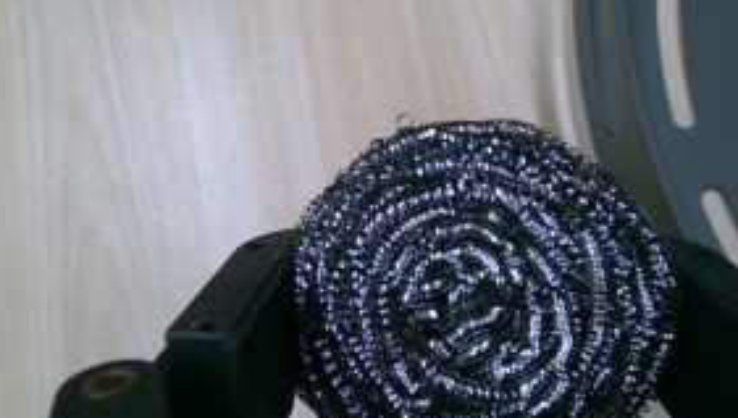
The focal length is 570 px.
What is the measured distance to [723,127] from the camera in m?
0.174

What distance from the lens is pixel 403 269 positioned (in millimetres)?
78

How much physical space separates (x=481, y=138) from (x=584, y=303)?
2.7 cm

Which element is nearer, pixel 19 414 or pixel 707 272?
pixel 707 272

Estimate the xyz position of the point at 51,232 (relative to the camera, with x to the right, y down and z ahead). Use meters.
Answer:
(-0.103, 0.008, 0.194)

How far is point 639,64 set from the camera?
0.590ft

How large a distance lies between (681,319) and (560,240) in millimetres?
22

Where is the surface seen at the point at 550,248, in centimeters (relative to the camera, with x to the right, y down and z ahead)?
(2.4, 0.5, 7.4)

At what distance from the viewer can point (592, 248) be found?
0.244 feet

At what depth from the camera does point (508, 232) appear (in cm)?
7.6

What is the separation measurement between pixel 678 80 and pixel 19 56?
0.724 feet

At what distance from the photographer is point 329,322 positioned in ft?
0.260

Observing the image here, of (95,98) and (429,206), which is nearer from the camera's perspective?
(429,206)

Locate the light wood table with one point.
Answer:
(122,109)

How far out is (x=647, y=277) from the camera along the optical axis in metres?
0.075

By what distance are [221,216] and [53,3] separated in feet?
0.317

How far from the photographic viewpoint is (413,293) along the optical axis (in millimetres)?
76
